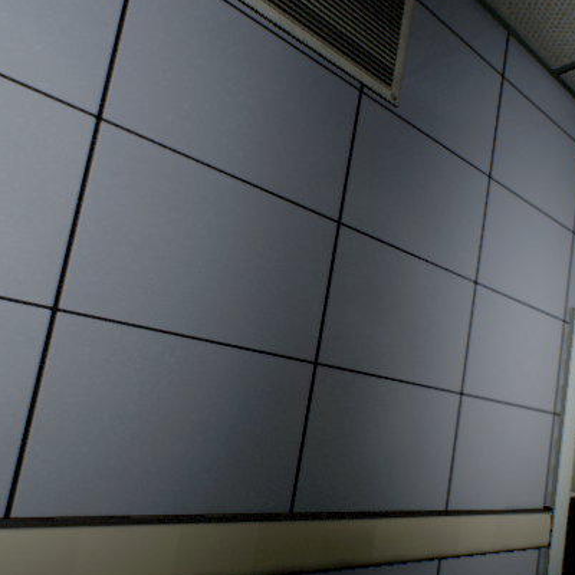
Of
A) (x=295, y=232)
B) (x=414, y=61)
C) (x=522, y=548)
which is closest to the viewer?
(x=295, y=232)

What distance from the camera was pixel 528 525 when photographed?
215cm

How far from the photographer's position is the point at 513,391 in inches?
87.1

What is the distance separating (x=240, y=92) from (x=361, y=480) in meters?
1.35

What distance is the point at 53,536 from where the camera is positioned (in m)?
0.98

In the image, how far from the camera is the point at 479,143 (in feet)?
6.95

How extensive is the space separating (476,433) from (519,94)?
1.61 m

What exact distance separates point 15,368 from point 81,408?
0.18 m

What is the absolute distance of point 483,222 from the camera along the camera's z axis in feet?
6.95

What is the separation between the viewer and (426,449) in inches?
71.9

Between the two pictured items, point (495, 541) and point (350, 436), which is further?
point (495, 541)

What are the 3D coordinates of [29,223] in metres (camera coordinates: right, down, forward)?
(-0.60, -0.15, 1.04)

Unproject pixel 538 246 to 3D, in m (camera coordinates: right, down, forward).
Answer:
(1.24, -0.20, 2.39)

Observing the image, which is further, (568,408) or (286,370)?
(568,408)

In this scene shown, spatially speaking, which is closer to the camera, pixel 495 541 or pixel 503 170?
pixel 495 541

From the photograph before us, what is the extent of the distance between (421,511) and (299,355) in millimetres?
885

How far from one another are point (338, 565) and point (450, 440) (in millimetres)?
737

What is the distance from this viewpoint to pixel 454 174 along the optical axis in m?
2.01

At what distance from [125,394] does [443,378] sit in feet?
4.28

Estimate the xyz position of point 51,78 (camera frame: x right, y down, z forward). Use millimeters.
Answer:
(-560, -490, 1093)

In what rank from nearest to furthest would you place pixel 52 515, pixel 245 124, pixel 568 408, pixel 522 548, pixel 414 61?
pixel 52 515 → pixel 245 124 → pixel 414 61 → pixel 522 548 → pixel 568 408

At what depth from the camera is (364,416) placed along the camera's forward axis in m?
1.64

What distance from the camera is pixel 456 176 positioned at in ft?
6.60
